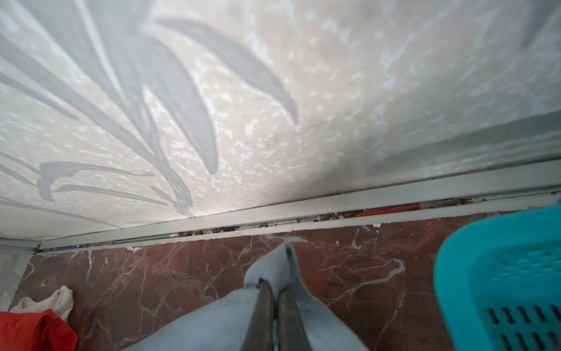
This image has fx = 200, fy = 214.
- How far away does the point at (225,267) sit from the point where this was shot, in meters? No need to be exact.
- 0.27m or so.
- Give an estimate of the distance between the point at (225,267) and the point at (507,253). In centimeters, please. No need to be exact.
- Around 26cm, point to point.
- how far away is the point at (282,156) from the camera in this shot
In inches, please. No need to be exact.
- Estimated at 8in.
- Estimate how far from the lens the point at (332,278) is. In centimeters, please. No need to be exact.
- 21cm from the camera.
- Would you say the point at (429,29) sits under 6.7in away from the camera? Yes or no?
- yes
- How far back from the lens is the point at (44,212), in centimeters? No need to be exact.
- Approximately 34cm.
